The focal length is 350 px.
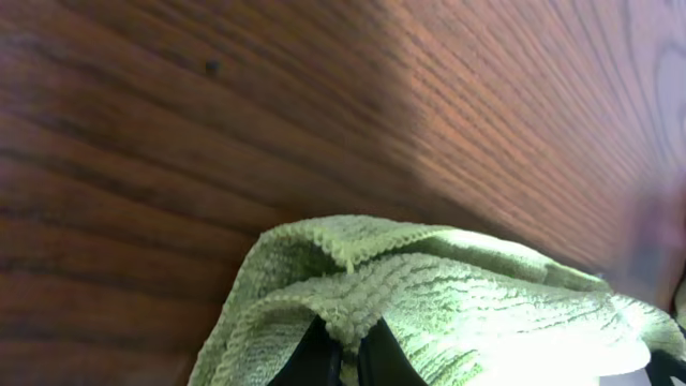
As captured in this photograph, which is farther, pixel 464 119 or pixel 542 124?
pixel 542 124

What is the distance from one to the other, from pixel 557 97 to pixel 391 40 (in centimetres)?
11.6

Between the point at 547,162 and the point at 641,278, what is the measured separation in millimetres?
261

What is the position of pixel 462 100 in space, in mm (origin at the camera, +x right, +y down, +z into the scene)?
(45, -35, 132)

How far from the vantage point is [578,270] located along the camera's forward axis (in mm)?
233

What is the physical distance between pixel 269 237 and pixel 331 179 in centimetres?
2.5

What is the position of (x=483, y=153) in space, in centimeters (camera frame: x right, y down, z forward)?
(5.8, -1.7, 14.6)

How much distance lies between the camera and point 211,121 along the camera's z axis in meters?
0.081

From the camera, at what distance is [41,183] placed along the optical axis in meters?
0.065

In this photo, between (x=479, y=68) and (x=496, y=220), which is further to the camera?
(x=496, y=220)

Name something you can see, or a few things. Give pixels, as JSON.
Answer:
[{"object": "cloth", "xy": [450, 300]}]

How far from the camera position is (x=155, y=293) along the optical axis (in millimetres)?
80

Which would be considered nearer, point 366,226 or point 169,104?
point 169,104

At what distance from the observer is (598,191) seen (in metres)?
0.230

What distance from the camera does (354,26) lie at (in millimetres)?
99

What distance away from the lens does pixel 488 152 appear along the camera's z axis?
148mm

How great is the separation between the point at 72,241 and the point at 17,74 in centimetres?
3.2

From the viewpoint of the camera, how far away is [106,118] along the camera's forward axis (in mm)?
69
